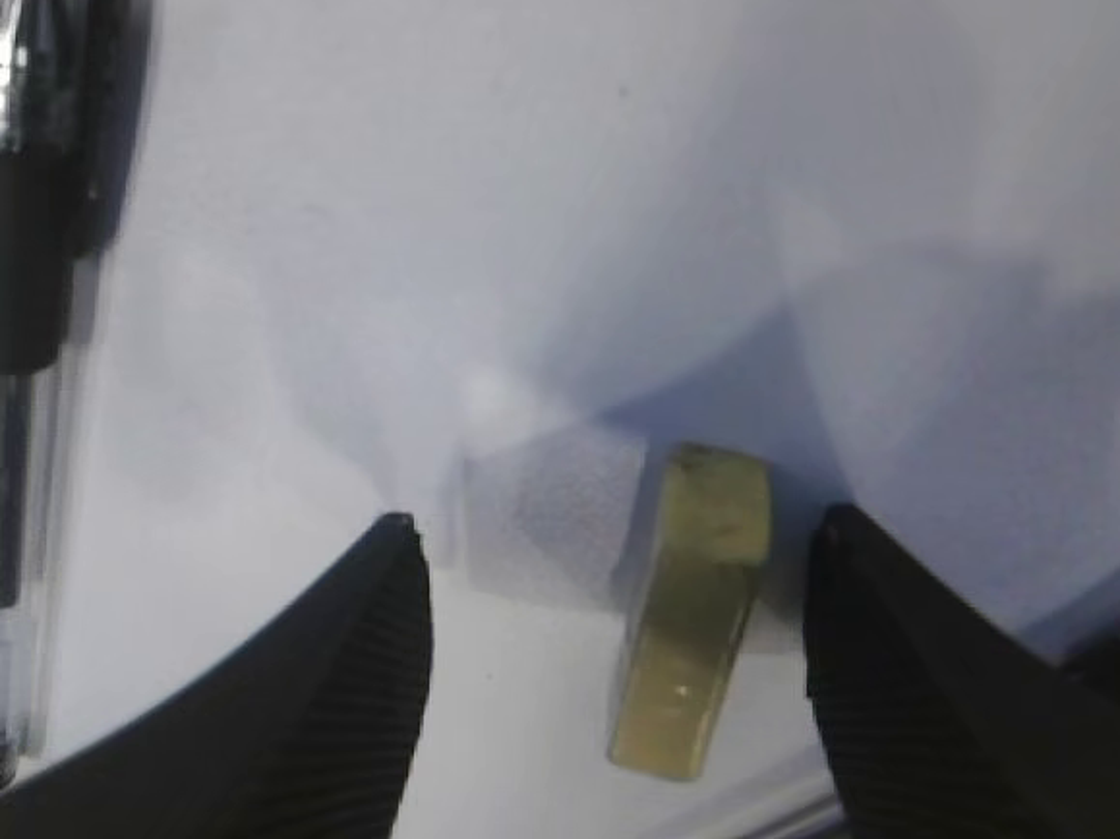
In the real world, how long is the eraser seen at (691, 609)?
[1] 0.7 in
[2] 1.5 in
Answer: [2] 1.5 in
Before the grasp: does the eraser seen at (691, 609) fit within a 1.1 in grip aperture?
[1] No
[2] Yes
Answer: [2] Yes
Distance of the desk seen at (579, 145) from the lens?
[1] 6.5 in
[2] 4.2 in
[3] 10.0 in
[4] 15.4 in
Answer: [2] 4.2 in
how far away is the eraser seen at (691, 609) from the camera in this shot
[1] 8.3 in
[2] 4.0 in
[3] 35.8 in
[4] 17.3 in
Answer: [2] 4.0 in
